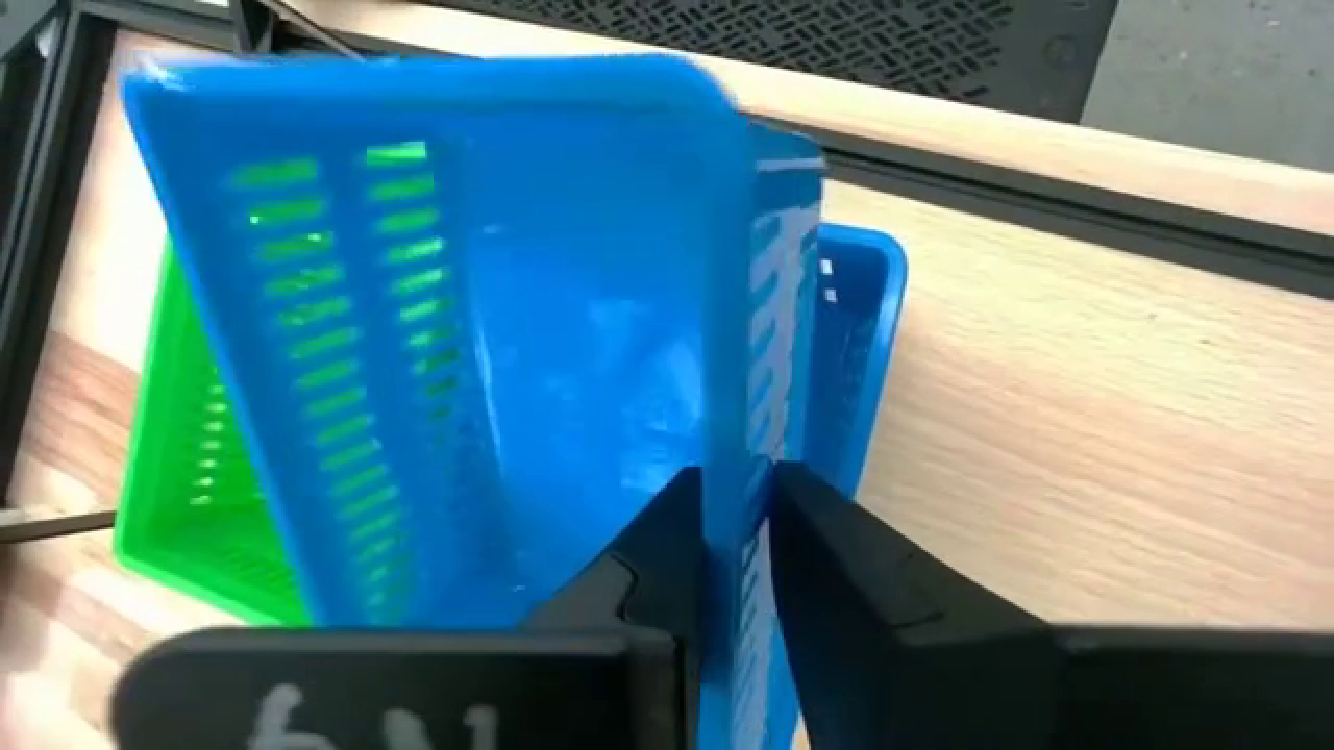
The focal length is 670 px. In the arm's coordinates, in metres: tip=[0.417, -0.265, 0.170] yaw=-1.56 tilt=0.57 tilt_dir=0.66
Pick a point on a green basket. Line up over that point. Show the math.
Green basket: at (196, 534)
Spot straight below the gripper: (842, 462)
Error right in the image ≈ -0.220 m
Error up in the image ≈ -0.027 m
Image right, in the arm's axes = (cos(yaw), sin(yaw)) = (cos(-1.56), sin(-1.56)) = (0.011, -1.000)
Image up, in the arm's axes = (-sin(yaw), cos(yaw)) = (1.000, 0.011)
Move = error right * image right + error up * image up = -0.220 * (0.011, -1.000) + (-0.027) * (1.000, 0.011) = (-0.029, 0.220) m
Goal = tip + move = (0.417, -0.265) + (-0.029, 0.220) = (0.388, -0.045) m
Length of the move = sqrt((-0.029)^2 + 0.220^2) = 0.222 m
Lined up before the move (within 0.02 m)? 0.222 >= 0.02, so no
